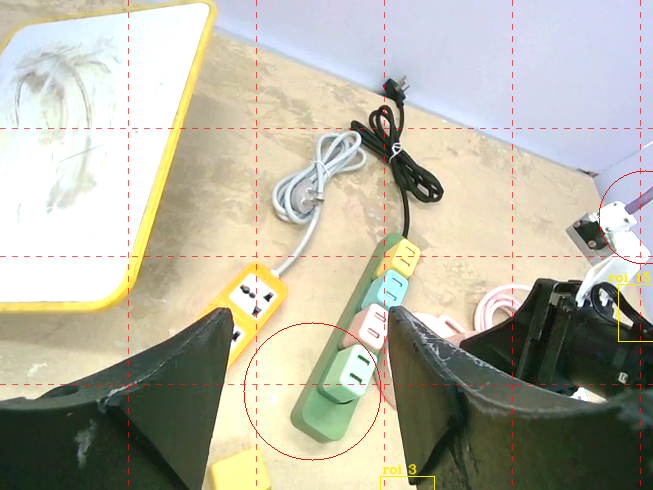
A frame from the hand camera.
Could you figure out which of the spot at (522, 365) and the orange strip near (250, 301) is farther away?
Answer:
the orange strip near (250, 301)
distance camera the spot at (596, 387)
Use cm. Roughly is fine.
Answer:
28 centimeters
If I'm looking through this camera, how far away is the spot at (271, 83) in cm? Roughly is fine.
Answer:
55 centimeters
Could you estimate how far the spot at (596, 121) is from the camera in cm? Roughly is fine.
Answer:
75 centimeters
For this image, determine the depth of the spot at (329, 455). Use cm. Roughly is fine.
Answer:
37 centimeters
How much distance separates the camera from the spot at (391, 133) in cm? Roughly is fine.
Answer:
58 centimeters
